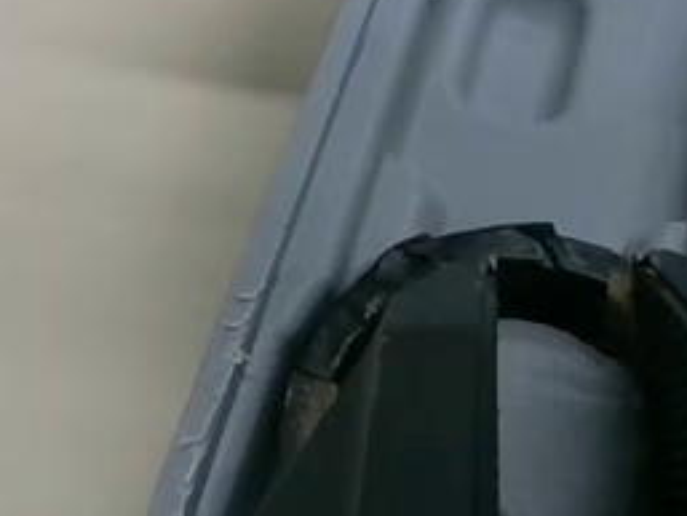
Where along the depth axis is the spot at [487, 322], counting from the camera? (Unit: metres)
Approx. 0.083 metres.
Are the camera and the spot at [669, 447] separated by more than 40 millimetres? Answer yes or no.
Yes.
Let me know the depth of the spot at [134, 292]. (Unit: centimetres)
Approx. 12.4 centimetres.
